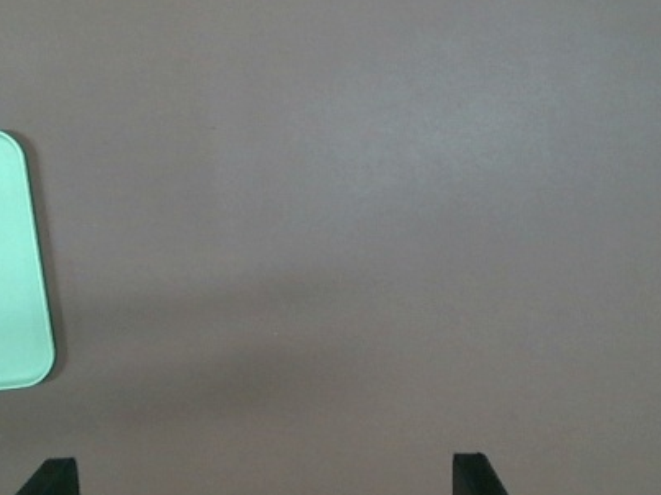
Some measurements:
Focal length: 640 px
Input: Depth reading at the point at [28, 407] in mm? Number only.
Output: 655
Input: So how far is the point at [109, 485] from the point at [104, 246] in mm? Number only.
Output: 252
Input: Find the distance between the point at [453, 236] and the camera. Use mm. Number only.
Output: 633
